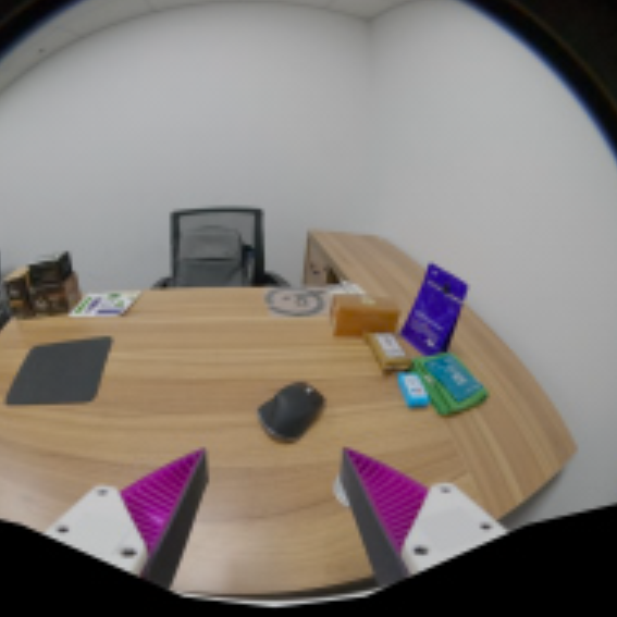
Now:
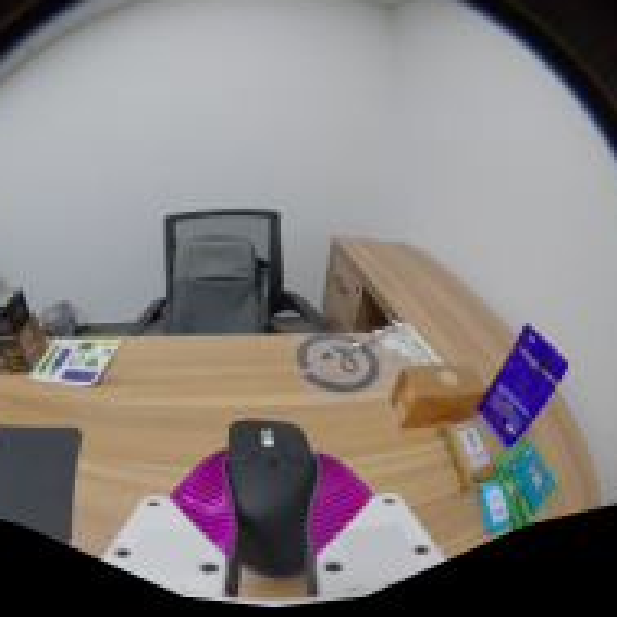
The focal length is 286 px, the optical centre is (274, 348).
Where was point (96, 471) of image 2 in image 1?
[122, 357]
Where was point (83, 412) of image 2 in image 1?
[114, 329]
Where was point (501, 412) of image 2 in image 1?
[419, 331]
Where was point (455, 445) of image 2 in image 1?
[375, 345]
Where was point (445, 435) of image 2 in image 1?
[369, 341]
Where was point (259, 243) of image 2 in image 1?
[246, 233]
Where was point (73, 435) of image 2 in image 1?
[106, 340]
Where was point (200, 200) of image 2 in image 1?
[198, 202]
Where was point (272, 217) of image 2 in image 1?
[257, 213]
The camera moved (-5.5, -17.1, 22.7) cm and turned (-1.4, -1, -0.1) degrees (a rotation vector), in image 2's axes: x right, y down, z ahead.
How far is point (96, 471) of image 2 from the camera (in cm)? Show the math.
Same point in image 1: (122, 357)
Lens distortion: too large to triangulate
Estimated depth ~ 32.0 cm
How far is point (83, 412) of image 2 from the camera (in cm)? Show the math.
Same point in image 1: (114, 329)
Lens distortion: too large to triangulate
Estimated depth ~ 39.6 cm
